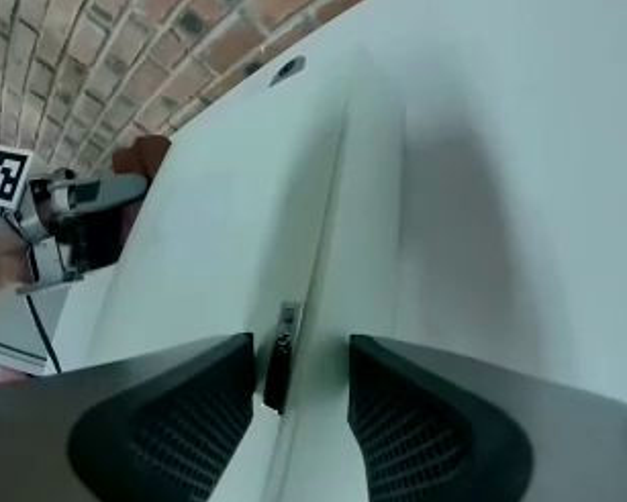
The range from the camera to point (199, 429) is 80 millimeters.
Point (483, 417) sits 56 millimeters from the camera.
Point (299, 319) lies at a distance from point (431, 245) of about 82 millimeters.
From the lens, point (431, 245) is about 154 millimeters away.
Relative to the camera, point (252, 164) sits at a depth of 150 millimeters.
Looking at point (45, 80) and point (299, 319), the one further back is point (45, 80).
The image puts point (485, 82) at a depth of 155 millimeters.
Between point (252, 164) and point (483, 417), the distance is 139 millimeters.
